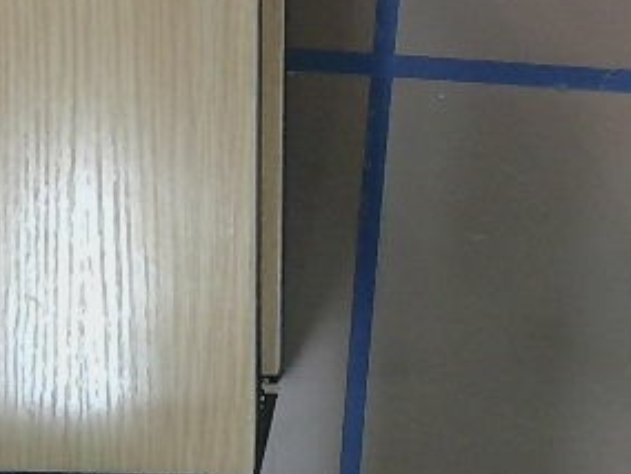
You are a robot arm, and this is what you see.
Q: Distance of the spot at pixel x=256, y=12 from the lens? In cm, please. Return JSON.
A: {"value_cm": 44.9}
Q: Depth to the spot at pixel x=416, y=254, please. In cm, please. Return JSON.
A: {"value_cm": 47.2}
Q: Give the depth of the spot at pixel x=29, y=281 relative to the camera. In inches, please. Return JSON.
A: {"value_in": 17.2}
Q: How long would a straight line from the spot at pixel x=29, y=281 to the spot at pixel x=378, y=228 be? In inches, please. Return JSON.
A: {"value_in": 6.1}
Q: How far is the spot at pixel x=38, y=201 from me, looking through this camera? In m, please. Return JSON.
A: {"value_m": 0.436}
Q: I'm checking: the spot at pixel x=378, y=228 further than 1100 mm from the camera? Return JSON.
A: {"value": false}
